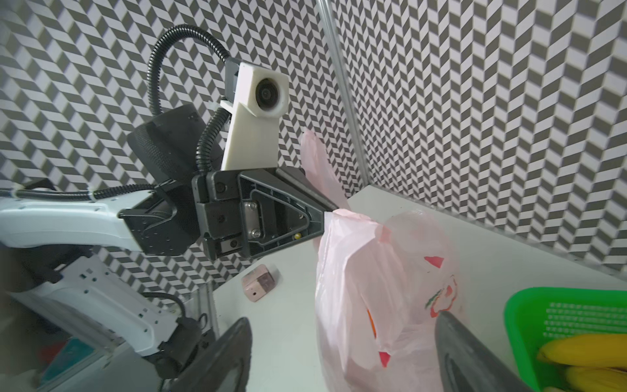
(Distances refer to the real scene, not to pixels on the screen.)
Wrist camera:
Measured point to point, the point at (279,315) and the point at (273,200) are 494 mm apart.
Of the point at (253,56) and the point at (473,151), the one with the larger depth is the point at (253,56).
The vector from the point at (121,167) to the point at (253,56) has a length of 456 mm.
Along the camera's viewing axis, the point at (527,231) is 527 mm out.
The camera sees the point at (279,315) at a depth of 569 mm.
Of the point at (273,200) and the point at (241,42), the one in front from the camera's view is the point at (273,200).
The distance between the camera and the point at (121,167) comes out to 563 mm.
